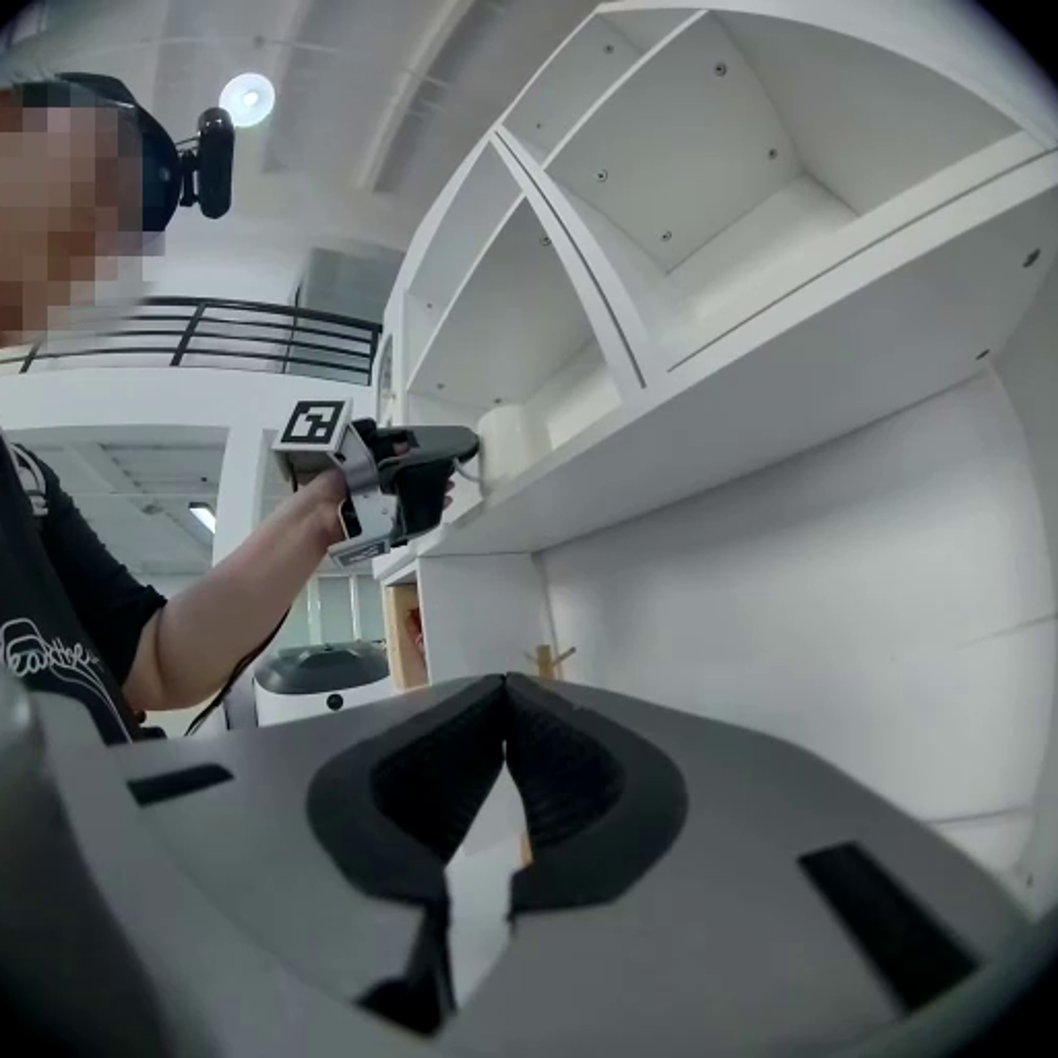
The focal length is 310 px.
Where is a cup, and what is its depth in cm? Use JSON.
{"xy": [509, 441], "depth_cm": 31.0}
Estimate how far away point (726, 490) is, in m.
0.324
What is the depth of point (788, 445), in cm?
22.6
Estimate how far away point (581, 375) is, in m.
0.507
